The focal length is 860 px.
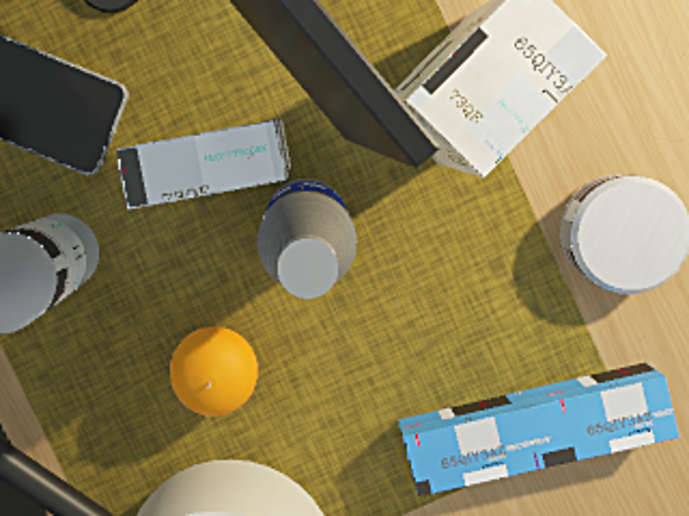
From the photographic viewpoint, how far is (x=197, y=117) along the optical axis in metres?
0.639

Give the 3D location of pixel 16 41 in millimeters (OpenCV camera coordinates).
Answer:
(-246, -162, 615)

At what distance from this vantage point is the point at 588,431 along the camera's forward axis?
0.652m

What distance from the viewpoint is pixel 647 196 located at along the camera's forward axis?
24.78 inches

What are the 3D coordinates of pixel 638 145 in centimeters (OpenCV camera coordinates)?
(21.7, -8.5, 65.9)

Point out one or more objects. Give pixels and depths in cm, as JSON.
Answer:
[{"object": "phone", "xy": [20, 95], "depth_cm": 62.1}, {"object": "box", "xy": [539, 428], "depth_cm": 65.0}]

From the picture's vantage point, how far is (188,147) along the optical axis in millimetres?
479

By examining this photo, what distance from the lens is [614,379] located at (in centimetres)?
66.4

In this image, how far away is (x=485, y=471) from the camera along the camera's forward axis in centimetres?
65.3

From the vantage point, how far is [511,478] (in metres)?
0.695

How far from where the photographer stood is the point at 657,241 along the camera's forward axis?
0.635m
